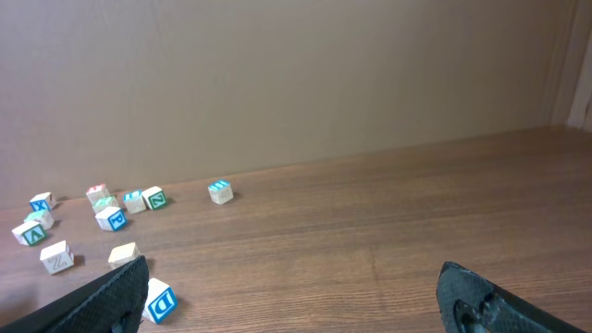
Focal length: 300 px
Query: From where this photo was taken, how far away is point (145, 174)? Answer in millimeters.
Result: 643
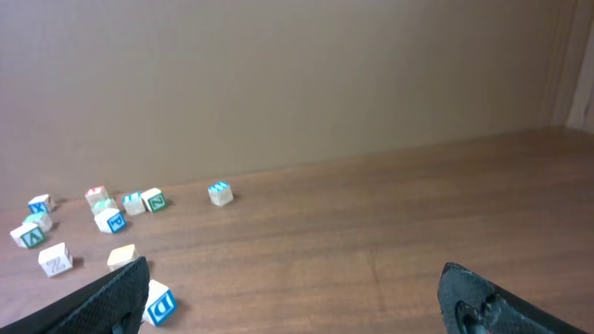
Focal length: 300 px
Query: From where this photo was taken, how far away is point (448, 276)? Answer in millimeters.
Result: 89
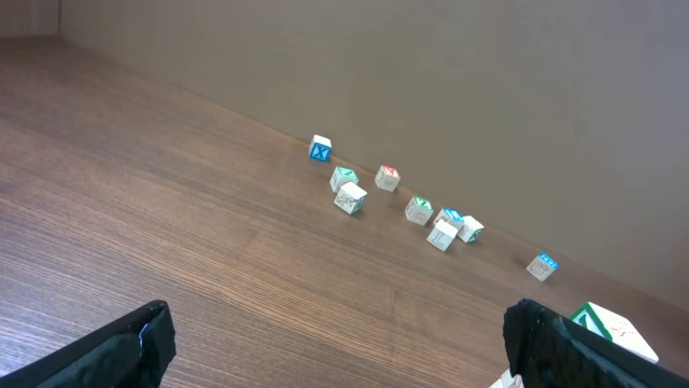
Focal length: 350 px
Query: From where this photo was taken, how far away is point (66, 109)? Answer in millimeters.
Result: 415
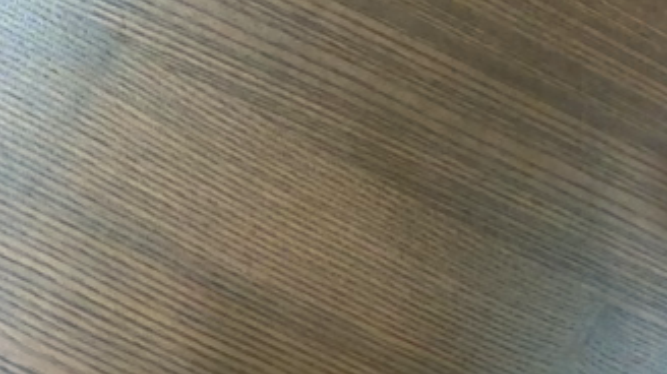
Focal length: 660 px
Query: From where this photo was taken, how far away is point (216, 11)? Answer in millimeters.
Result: 180
